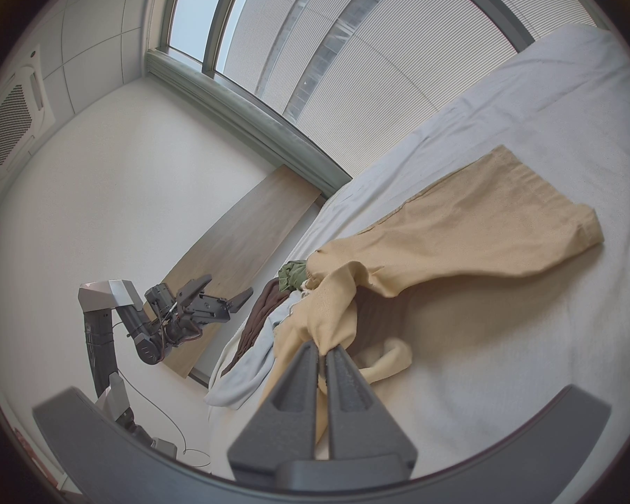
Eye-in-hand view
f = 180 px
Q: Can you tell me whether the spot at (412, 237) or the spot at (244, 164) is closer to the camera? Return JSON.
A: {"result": "spot at (412, 237)"}
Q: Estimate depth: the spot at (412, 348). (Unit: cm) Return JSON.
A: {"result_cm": 15}
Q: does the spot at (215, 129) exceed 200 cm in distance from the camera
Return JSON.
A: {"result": false}
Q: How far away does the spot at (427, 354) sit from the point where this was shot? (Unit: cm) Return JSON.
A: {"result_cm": 13}
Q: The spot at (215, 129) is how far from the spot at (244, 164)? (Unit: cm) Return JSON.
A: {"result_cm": 46}
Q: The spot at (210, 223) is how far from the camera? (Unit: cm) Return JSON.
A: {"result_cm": 103}
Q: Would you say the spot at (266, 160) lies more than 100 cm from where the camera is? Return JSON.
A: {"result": true}
